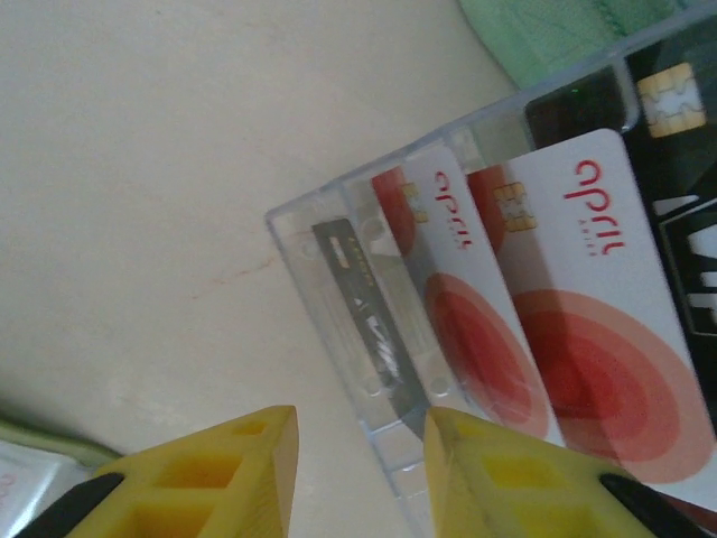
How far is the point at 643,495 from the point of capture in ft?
0.194

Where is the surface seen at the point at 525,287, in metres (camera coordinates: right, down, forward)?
(0.042, 0.005, 0.108)

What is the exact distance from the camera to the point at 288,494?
8.4cm

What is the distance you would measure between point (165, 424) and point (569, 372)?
0.154 meters

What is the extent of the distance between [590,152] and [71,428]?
0.207 meters

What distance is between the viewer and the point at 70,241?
166 mm

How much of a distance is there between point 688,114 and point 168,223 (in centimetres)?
15.8

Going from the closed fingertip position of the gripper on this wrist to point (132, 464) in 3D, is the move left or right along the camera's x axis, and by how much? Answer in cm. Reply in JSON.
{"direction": "left", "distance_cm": 3.6}

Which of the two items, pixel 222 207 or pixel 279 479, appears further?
pixel 222 207

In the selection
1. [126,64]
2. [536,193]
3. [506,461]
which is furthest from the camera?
[126,64]

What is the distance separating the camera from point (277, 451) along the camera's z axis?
7.2 cm

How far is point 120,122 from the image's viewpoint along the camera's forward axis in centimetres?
16.0

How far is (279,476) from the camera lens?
75 millimetres

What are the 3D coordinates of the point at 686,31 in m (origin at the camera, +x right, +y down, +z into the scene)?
(0.055, -0.039, 0.073)

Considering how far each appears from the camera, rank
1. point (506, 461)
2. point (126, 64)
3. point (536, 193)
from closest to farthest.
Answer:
1. point (506, 461)
2. point (536, 193)
3. point (126, 64)

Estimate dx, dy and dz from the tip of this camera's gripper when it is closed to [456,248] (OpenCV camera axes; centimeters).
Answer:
(2.4, -3.9, 1.7)

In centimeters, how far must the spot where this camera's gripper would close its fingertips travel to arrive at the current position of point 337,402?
9.1

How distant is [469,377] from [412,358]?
1.68 inches

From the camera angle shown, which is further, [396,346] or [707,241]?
[396,346]

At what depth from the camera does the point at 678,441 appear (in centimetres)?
9.4

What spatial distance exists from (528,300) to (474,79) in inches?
3.79

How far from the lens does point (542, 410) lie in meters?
0.106

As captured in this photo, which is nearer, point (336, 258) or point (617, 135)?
point (617, 135)

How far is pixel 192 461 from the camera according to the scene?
0.235 feet

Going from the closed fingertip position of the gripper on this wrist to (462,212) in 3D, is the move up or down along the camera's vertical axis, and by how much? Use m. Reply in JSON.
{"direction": "up", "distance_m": 0.047}

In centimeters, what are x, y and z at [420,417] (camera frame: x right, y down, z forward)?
(2.7, 6.1, 18.1)
